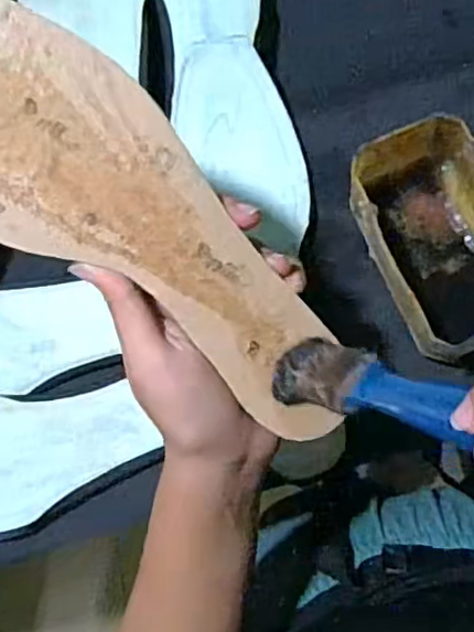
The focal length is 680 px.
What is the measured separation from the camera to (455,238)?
417 millimetres

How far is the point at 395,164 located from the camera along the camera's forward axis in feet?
1.379

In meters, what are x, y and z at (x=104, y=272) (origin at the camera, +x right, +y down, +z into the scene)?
(-0.054, -0.017, 0.281)

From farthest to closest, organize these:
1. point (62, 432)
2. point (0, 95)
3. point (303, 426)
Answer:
point (62, 432), point (303, 426), point (0, 95)

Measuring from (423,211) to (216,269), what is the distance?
0.635ft

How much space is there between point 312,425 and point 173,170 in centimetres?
12.5

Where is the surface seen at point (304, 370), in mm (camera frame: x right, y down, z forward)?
(28, 22, 278)

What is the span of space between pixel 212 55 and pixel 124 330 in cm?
25.6

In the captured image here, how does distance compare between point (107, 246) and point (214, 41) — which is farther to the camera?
point (214, 41)

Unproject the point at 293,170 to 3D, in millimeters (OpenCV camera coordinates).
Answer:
(37, -94, 440)

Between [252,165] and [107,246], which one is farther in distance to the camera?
[252,165]

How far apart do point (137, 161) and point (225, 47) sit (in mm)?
224

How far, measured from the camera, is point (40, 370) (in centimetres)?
45.0

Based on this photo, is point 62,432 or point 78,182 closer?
point 78,182

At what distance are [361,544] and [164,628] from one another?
145 mm

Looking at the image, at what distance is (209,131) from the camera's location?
1.461ft

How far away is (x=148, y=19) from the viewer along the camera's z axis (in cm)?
48.4

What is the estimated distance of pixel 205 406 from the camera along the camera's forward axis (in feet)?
0.930

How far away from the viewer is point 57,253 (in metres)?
0.278

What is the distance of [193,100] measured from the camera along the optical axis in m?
0.453

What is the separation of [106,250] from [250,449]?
10.6 centimetres

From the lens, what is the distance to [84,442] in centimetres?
43.2

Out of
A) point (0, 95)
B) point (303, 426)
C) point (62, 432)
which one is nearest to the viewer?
point (0, 95)
